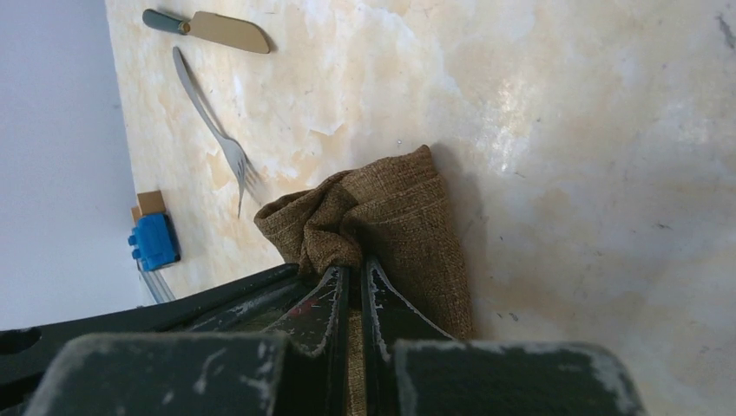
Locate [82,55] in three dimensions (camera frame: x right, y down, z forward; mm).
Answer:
(-375, -204, 485)

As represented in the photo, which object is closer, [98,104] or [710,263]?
[710,263]

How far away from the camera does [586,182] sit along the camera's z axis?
93 millimetres

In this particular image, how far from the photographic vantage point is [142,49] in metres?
0.367

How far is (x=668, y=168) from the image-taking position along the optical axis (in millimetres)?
81

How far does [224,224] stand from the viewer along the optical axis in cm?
29.5

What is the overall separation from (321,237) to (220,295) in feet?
0.123

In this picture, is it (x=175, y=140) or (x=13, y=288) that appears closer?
(x=175, y=140)

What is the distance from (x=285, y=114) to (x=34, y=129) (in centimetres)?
49.7

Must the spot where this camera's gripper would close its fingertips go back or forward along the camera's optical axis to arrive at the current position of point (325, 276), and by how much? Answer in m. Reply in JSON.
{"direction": "back", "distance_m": 0.032}

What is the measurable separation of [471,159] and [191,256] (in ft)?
1.165

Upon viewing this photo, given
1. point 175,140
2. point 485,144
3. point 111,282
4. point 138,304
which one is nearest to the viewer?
point 485,144

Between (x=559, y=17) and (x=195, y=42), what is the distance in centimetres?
25.0

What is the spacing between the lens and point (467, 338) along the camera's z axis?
12.7 centimetres

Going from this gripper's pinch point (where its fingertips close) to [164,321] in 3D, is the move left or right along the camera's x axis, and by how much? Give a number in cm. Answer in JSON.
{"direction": "left", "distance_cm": 5.6}

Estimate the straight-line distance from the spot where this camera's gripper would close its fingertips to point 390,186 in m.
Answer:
0.039

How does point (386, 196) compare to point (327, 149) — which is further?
point (327, 149)

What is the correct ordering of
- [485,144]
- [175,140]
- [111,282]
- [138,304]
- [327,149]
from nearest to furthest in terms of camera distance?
[485,144] < [327,149] < [175,140] < [111,282] < [138,304]

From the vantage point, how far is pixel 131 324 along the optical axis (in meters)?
0.108

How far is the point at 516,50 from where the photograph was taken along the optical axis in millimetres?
99

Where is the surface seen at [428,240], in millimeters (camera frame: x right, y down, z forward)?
(20, 10, 124)

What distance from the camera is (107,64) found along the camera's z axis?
506 millimetres

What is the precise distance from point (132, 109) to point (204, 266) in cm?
24.3

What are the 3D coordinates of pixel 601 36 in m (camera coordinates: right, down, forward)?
(0.053, -0.040, 0.085)

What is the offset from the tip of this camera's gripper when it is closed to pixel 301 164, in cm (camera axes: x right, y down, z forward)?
(-3.0, -4.4, 4.3)

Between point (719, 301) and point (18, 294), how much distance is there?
2.543ft

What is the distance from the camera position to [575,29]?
8.8 centimetres
